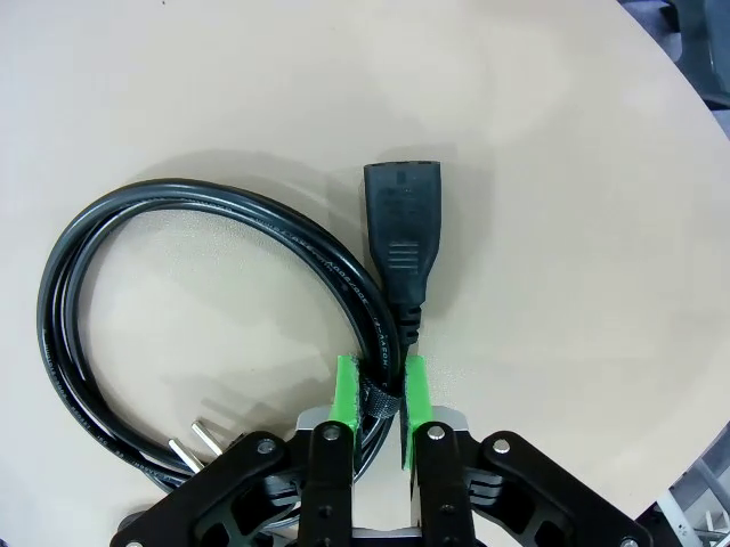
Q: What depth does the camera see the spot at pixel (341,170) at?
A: ~12.9 centimeters
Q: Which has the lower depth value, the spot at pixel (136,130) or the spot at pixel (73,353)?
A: the spot at pixel (136,130)
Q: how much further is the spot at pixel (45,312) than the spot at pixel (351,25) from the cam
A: ~2.3 centimeters
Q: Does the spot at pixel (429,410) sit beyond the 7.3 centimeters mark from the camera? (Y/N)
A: Y
